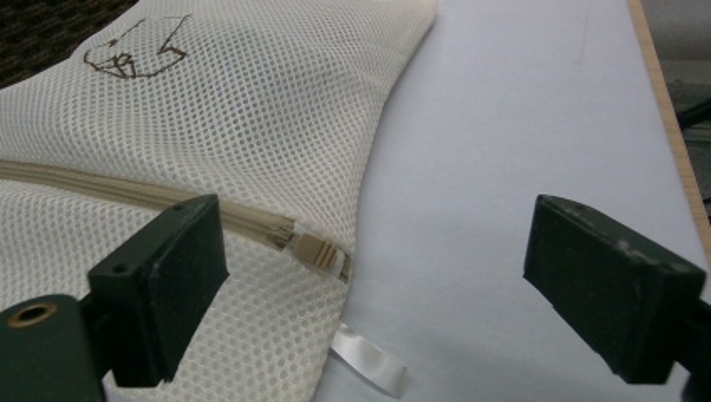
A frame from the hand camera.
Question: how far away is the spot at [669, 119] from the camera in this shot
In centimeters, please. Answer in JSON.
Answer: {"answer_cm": 20.1}

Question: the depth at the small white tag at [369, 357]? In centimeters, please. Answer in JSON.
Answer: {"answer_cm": 13.5}

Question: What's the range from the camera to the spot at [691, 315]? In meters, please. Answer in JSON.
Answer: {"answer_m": 0.061}

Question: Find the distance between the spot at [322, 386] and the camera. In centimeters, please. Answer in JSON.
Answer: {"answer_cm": 13.3}

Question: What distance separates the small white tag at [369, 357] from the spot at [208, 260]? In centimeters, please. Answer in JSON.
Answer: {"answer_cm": 7.7}

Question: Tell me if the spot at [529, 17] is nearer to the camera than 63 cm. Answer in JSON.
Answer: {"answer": true}

